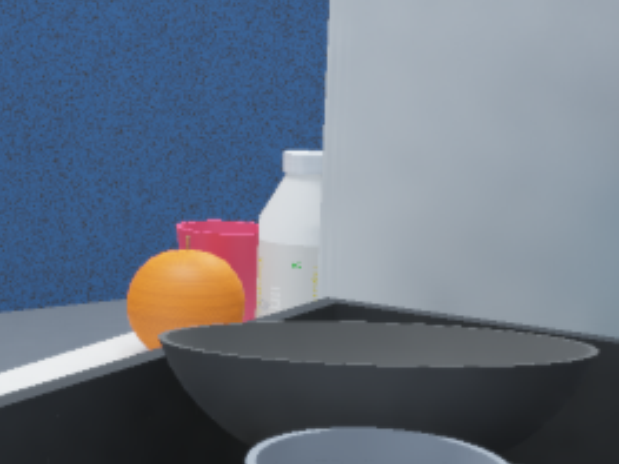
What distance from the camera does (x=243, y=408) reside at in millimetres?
493

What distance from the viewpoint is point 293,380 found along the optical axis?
0.471 metres

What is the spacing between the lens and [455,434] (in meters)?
0.483

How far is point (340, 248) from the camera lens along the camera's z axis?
805 millimetres

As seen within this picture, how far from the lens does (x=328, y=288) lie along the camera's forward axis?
81.0cm

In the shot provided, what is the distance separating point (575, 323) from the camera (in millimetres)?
775
